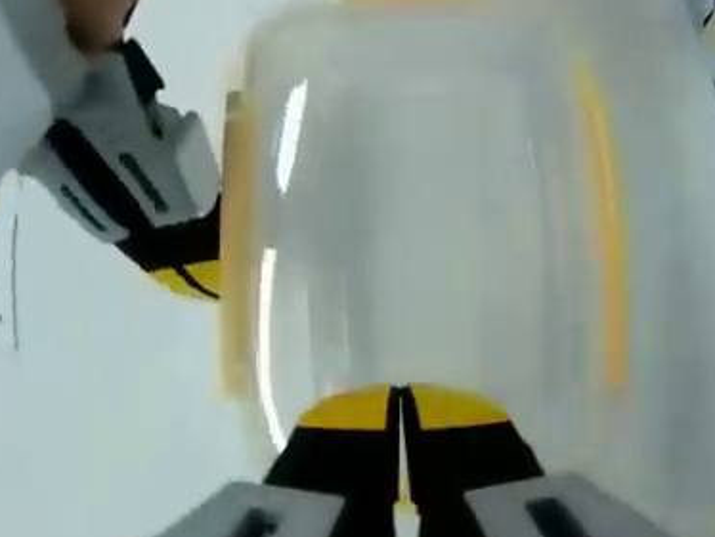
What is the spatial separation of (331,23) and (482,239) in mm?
162

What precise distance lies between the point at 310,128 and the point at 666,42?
0.24m

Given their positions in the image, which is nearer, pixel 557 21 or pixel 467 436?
pixel 467 436

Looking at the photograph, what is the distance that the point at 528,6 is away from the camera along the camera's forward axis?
194mm

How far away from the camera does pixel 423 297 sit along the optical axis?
0.21 m

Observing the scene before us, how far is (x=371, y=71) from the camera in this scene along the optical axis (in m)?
0.21

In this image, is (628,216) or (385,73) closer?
(628,216)

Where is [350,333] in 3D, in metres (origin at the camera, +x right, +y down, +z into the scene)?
(-0.004, 0.035, 0.215)

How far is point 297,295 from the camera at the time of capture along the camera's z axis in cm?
22.1

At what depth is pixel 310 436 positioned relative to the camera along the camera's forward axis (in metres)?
0.08

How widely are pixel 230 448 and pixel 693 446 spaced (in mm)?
293

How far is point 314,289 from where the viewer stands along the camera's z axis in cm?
21.9

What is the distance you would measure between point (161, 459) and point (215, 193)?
0.714ft

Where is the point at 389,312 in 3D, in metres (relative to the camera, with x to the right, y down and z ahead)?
(0.016, 0.023, 0.211)

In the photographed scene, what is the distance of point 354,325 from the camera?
0.21 metres

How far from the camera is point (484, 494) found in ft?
0.19

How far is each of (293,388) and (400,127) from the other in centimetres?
15.8

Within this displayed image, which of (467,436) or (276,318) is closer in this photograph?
(467,436)

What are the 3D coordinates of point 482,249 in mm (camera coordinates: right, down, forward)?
(64, -9, 202)

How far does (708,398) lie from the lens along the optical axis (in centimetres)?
17.2

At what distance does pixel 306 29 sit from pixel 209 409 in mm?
248
